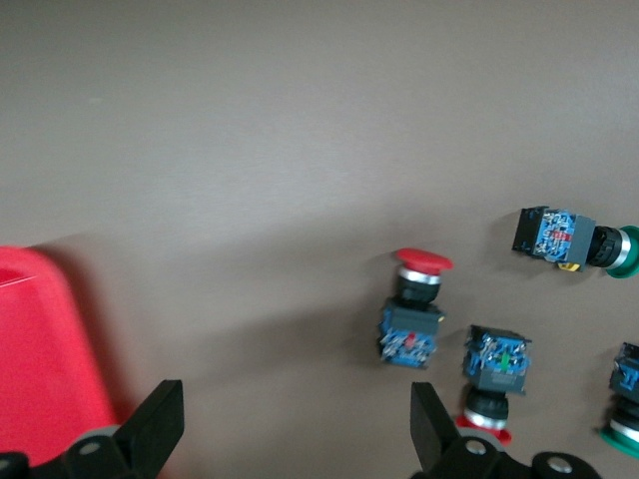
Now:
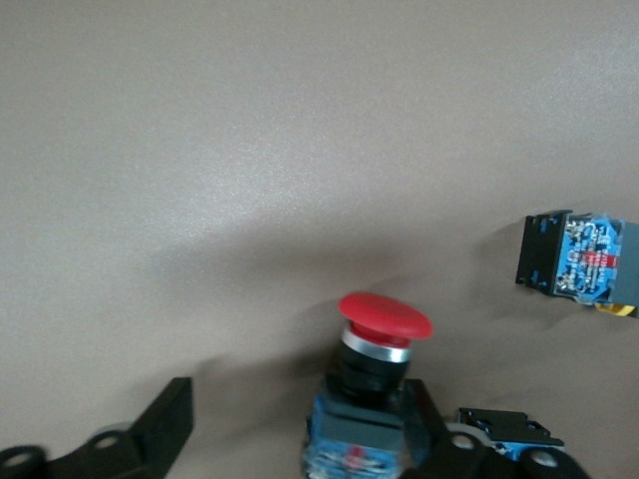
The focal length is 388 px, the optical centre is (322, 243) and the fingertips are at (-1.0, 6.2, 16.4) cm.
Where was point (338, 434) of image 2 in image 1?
[402, 326]
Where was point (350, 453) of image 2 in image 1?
[410, 337]
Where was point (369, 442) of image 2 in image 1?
[420, 330]
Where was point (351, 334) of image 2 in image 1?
[405, 270]
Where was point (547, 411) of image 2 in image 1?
[526, 329]
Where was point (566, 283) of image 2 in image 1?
[541, 249]
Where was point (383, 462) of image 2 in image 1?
[429, 341]
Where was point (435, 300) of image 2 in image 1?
[459, 257]
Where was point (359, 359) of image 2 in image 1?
[411, 284]
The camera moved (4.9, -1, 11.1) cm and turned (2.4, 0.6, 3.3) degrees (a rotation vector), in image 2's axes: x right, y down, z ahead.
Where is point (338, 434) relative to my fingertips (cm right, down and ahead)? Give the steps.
In image 1: (402, 326)
Lens distortion: small
Corrected for the turn = (402, 326) rotated by (-2.4, -0.6, -3.3) degrees = (404, 338)
Shift in y = 338 - 434 = -96 px
Pixels from centre = 338 - 243 = 95 px
Depth = (focal length × move down - pixels from centre × move ahead) / shift = (388 × (-1) - 95 × 11.1) / (-96) = (-388 - 1054.5) / (-96) = -1442.5 / (-96) = 15.0 cm
Right of the camera = (x - centre x) × depth / focal length = (338 - 322) × 15.0 / 388 = 0.6 cm
Down from the camera = (y - centre y) × depth / focal length = (434 - 243) × 15.0 / 388 = 7.4 cm
Offset = (right, down, depth) - fingertips = (0.6, 7.4, 15.0) - (-1.0, 6.2, 16.4) = (1.6, 1.2, -1.4) cm
Between the fingers? maybe
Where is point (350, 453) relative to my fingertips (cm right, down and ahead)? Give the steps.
In image 1: (410, 337)
Lens distortion: small
Corrected for the turn = (410, 337) rotated by (-2.4, -0.6, -3.3) degrees = (412, 349)
Shift in y = 349 - 453 = -104 px
Pixels from centre = 349 - 243 = 106 px
Depth = (focal length × move down - pixels from centre × move ahead) / shift = (388 × (-1) - 106 × 11.1) / (-104) = (-388 - 1176.6) / (-104) = -1564.6 / (-104) = 15.0 cm
Right of the camera = (x - centre x) × depth / focal length = (350 - 322) × 15.0 / 388 = 1.1 cm
Down from the camera = (y - centre y) × depth / focal length = (453 - 243) × 15.0 / 388 = 8.1 cm
Offset = (right, down, depth) - fingertips = (1.1, 8.1, 15.0) - (-1.0, 6.2, 16.4) = (2.1, 1.9, -1.4) cm
Between the fingers? no
